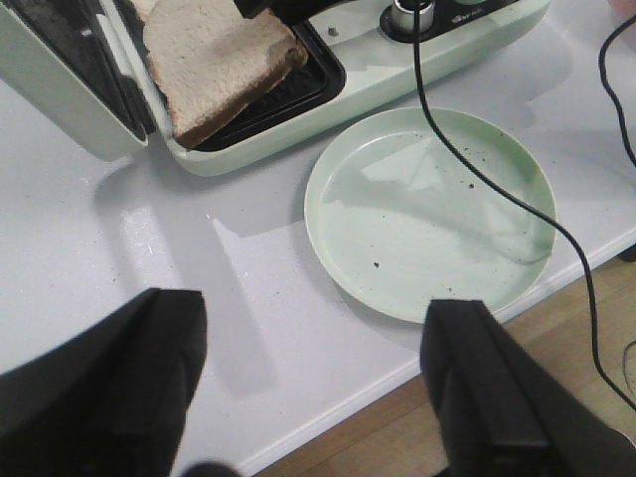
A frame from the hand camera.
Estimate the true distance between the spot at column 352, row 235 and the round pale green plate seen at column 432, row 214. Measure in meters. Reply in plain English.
My estimate is 0.065 m.
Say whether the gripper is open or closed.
It is open.
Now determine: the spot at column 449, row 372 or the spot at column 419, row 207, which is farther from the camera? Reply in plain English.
Looks like the spot at column 419, row 207.
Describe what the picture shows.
A pale green plate sits on a white table beside a pale green appliance holding slices of bread, with a dark cable hanging across the view and dark gripper parts at the bottom edge.
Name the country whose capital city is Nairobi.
Nairobi is the capital of Kenya.
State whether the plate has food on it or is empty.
The plate is empty.
